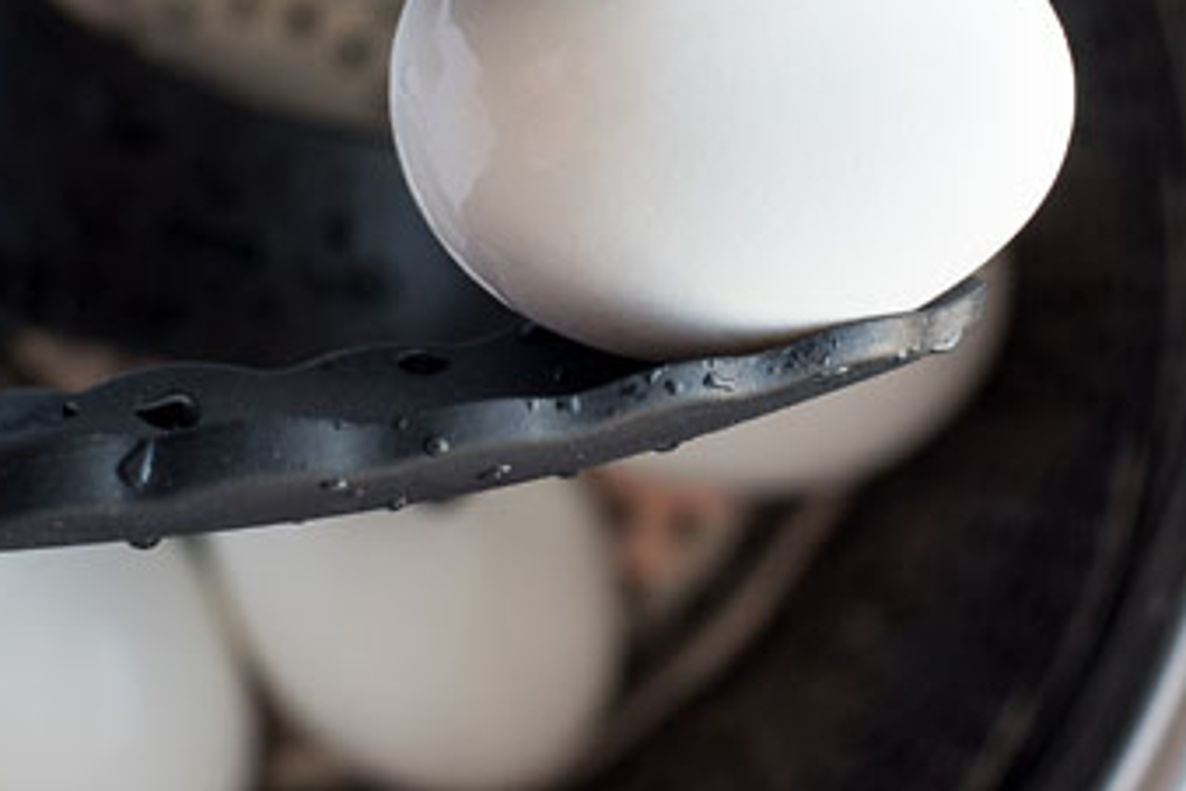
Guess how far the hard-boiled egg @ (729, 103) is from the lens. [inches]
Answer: ~15.8 in
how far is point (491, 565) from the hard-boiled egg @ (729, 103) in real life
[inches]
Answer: ~6.8 in
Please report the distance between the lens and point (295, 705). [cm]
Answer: ~56.9 cm
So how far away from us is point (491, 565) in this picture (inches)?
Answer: ~22.0 in
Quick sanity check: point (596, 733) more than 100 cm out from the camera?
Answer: no
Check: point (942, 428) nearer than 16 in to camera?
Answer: no
